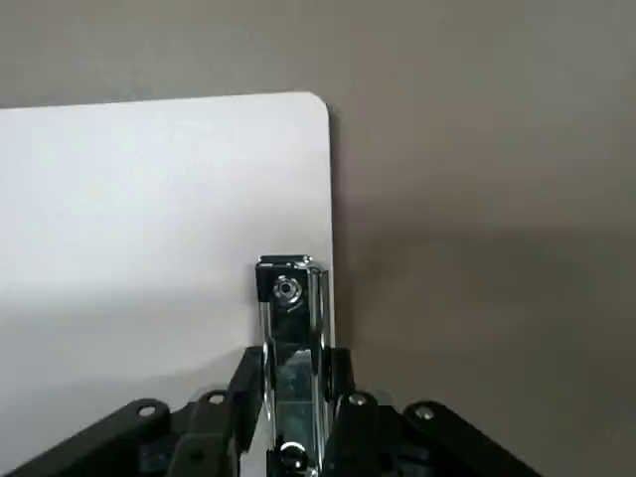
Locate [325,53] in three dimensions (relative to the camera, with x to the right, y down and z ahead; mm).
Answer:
(2, -77, 155)

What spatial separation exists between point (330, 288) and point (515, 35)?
0.125m

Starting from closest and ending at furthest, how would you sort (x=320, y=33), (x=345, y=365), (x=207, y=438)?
(x=207, y=438)
(x=345, y=365)
(x=320, y=33)

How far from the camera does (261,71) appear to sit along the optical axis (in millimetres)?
156

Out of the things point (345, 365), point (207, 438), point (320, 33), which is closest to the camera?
point (207, 438)

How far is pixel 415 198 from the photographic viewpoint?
0.531 feet

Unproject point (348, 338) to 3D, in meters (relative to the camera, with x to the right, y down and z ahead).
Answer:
(0.013, 0.042, 0.171)

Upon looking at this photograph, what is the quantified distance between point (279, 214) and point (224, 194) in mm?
24

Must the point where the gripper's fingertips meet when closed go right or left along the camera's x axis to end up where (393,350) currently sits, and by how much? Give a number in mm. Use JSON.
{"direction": "right", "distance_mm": 41}

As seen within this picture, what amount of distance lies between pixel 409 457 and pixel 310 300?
6.0 cm

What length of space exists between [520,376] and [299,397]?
0.102 meters

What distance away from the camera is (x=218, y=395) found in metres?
0.111

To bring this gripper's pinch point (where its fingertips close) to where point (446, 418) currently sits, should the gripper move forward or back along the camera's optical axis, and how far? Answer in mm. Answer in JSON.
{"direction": "back", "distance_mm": 57}

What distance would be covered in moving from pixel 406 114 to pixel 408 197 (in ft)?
0.110

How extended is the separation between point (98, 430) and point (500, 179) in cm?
16.3

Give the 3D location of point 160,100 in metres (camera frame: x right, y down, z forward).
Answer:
(-0.065, -0.058, 0.156)

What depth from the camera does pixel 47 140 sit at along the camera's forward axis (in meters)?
0.158

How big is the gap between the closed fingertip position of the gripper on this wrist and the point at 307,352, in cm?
1.9

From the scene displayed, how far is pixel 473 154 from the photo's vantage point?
15.9cm

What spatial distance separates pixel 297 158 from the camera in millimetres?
155

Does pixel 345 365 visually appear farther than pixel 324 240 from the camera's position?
No

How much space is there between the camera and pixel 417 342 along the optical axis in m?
0.170

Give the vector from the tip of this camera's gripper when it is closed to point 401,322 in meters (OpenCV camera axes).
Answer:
(0.044, -0.016, 0.013)

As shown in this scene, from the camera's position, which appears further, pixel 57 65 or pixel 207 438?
pixel 57 65

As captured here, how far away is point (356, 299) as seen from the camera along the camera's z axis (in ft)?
0.553

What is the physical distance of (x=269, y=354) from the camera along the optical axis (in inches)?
5.60
